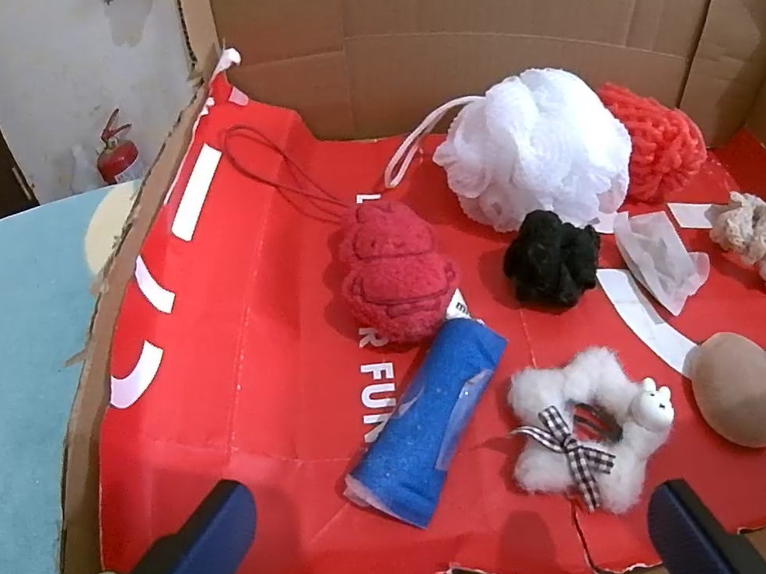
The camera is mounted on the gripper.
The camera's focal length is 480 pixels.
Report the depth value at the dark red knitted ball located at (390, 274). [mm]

174 mm

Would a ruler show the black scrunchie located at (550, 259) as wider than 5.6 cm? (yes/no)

no

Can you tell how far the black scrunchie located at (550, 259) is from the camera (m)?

0.182 m

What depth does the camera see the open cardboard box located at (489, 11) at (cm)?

21.0 cm

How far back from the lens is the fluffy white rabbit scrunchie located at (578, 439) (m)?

0.163 m

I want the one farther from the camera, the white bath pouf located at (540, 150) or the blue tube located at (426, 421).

the white bath pouf

